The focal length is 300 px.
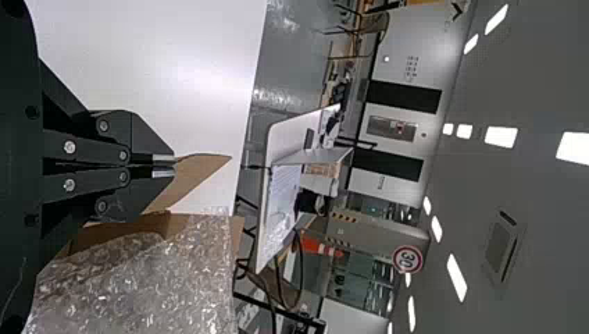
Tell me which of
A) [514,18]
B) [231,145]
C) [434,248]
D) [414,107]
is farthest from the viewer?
[414,107]

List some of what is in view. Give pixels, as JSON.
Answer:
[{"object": "wrap", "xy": [167, 285]}]

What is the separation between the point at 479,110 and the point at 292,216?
5991 mm

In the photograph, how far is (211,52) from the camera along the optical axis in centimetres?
43.6

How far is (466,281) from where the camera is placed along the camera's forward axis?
14.762 feet

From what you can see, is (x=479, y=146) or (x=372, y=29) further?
(x=479, y=146)

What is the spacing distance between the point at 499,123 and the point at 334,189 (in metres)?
4.667

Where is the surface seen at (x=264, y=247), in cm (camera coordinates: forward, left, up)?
(118.1, 11.8, -31.8)

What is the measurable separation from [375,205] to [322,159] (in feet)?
29.730

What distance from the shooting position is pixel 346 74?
5634 mm

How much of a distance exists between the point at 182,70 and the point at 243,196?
2.315 meters

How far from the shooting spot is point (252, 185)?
109.83 inches

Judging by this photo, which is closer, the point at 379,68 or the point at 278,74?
the point at 278,74

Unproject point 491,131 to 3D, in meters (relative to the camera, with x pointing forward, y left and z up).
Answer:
(5.056, -3.325, 0.583)

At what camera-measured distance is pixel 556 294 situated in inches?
99.82

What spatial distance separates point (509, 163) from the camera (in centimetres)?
407.6

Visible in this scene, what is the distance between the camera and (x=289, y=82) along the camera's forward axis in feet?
10.496

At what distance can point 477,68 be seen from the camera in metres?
6.969
